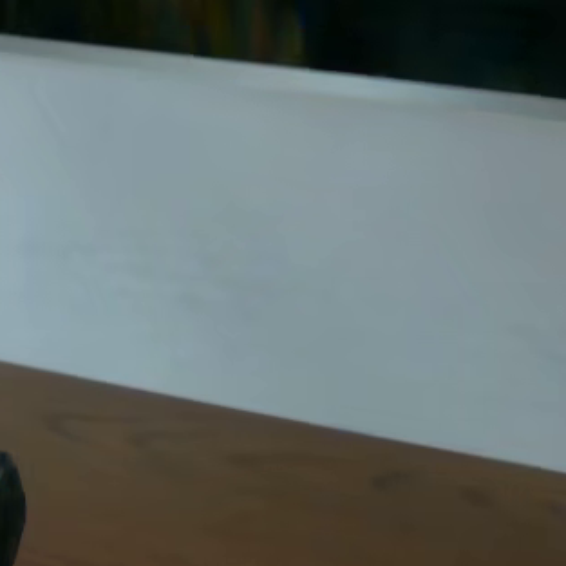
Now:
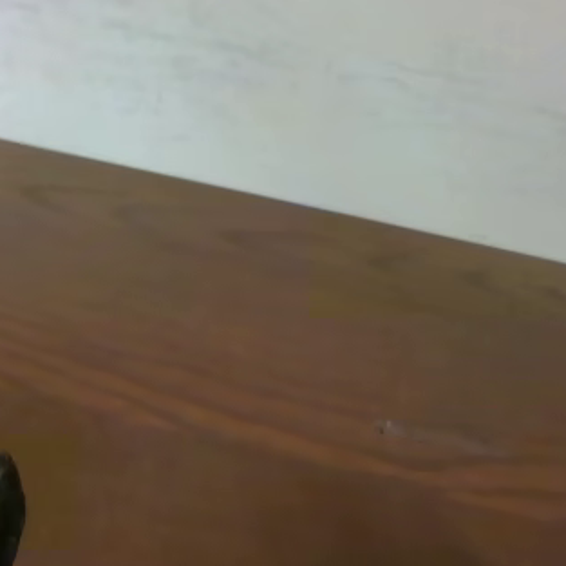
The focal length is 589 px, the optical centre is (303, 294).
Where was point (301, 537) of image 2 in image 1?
out of view
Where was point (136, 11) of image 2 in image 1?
[157, 259]
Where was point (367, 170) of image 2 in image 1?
[365, 390]
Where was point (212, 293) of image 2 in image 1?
[221, 525]
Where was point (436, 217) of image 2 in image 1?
[432, 431]
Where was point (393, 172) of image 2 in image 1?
[388, 391]
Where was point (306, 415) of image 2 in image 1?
out of view
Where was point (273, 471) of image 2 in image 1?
out of view
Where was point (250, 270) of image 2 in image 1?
[257, 497]
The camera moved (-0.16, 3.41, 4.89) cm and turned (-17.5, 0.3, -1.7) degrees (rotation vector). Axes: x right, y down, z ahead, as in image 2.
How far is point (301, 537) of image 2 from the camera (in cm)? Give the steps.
Same point in image 1: out of view, so can't triangulate
Depth by eye ≈ 28.0 cm
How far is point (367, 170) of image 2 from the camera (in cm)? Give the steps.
Same point in image 1: (365, 390)
Lens distortion: small
With the camera's turn undone = (365, 390) rotated by (17.5, -0.3, 1.7) degrees = (361, 210)
Disparity in y = 210 - 170 = 40 px
Pixels from centre = 210 - 294 = -84 px
Depth = (focal length × move down - pixels from centre × move ahead) / disparity = (589 × 3.41 - (-84) × 4.89) / 40 = (2008.49 - (-410.76)) / 40 = 2419.25 / 40 = 60.5 cm
